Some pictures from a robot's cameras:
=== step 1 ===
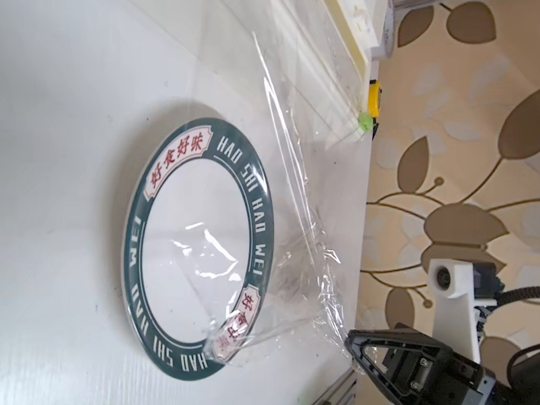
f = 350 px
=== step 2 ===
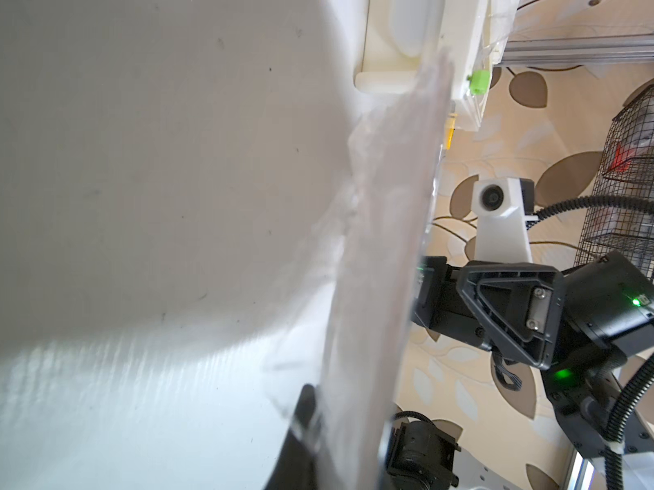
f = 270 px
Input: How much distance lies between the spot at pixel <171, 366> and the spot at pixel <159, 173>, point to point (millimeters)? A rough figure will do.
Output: around 76 millimetres
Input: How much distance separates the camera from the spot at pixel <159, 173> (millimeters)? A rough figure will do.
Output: around 93 millimetres
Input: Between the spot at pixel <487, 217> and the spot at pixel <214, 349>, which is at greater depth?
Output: the spot at pixel <487, 217>
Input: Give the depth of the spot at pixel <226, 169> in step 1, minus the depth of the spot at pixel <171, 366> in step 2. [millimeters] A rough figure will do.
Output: 175 millimetres
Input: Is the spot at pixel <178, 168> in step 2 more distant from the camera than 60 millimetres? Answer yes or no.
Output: yes
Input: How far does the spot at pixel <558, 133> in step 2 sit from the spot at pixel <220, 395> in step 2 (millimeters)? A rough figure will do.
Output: around 800 millimetres
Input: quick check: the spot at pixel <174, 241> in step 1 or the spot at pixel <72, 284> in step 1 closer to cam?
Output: the spot at pixel <72, 284> in step 1
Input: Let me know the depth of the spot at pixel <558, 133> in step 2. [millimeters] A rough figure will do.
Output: around 607 millimetres
